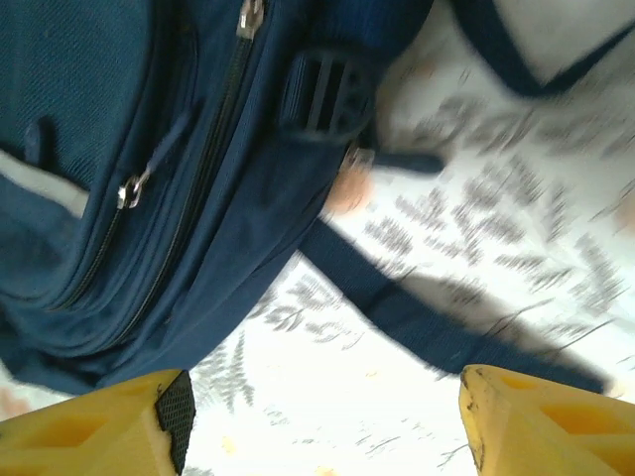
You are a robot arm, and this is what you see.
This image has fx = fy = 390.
1. In an image editor, if I drag the navy strap at 418,317 horizontally until it overlaps the gripper, which direction, left or right, do I drag?
[A] left
[B] right
[A]
2. Would the navy strap at 418,317 be in the half of this photo touching the neighbouring image if the neighbour went on the left?
[A] no
[B] yes
[A]
